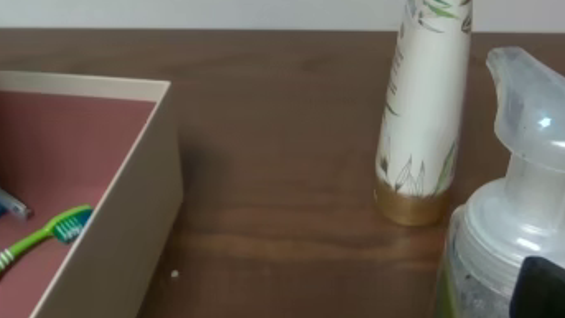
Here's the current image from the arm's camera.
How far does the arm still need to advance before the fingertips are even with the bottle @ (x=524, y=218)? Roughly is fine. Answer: approx. 0.06 m
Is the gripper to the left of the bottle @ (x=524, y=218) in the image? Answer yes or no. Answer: yes
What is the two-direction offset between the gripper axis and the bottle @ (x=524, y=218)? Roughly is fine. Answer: 0.08 m to the right and 0.03 m down
